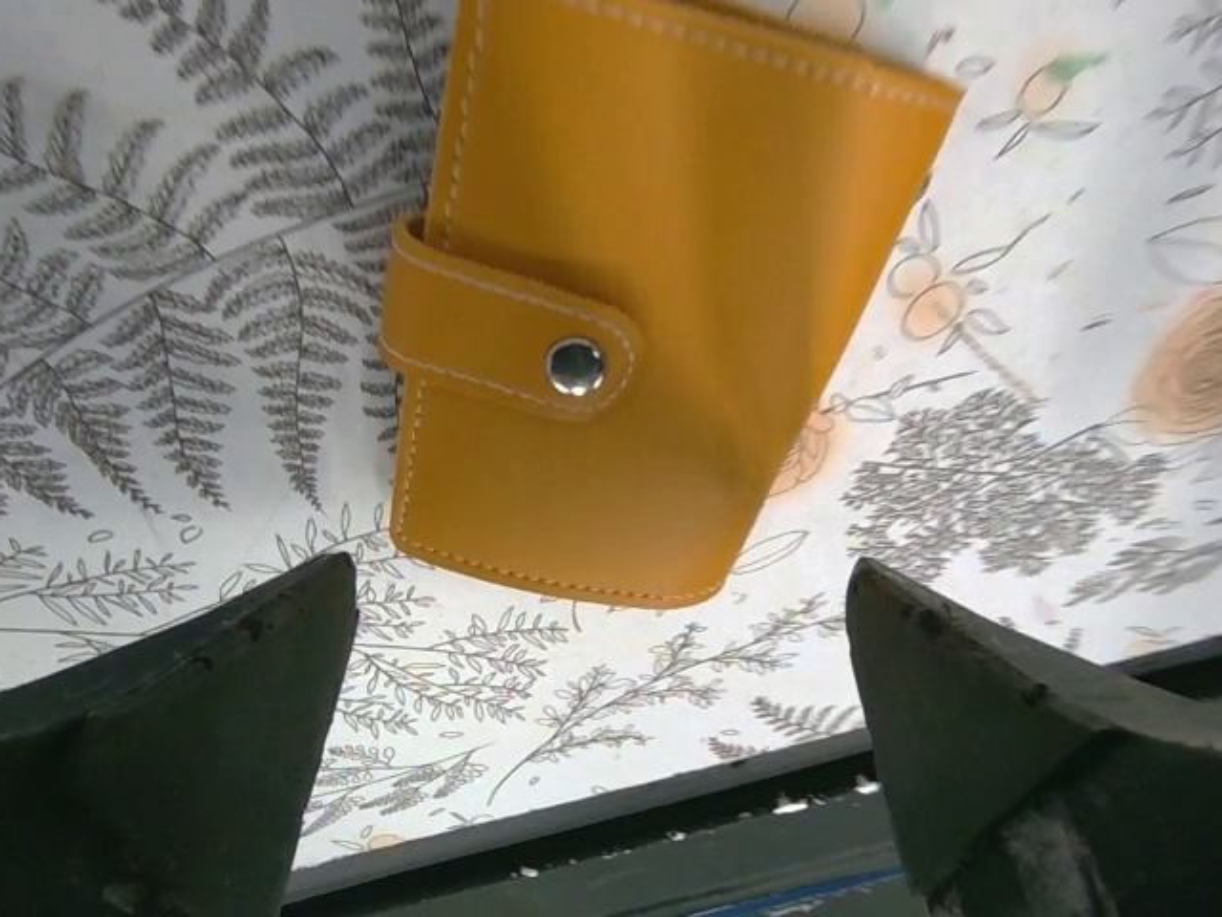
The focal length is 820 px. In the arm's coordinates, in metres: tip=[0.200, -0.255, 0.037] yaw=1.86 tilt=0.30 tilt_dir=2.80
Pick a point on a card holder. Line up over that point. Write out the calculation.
Card holder: at (688, 151)
Where the gripper would land: (584, 533)
Offset right in the picture ≈ 0.017 m
Offset up in the picture ≈ 0.070 m
Picture right, in the arm's axes = (cos(yaw), sin(yaw)) = (cos(1.86), sin(1.86)) = (-0.285, 0.958)
Picture up, in the arm's axes = (-sin(yaw), cos(yaw)) = (-0.958, -0.285)
Move = offset right × picture right + offset up × picture up = 0.017 × (-0.285, 0.958) + 0.070 × (-0.958, -0.285) = (-0.072, -0.004) m
New position = tip + move = (0.200, -0.255) + (-0.072, -0.004) = (0.128, -0.259) m
Length of the move = √((-0.072)² + (-0.004)²) = 0.072 m
Lined up to begin with (within 0.02 m)? 0.072 ≥ 0.02, so no
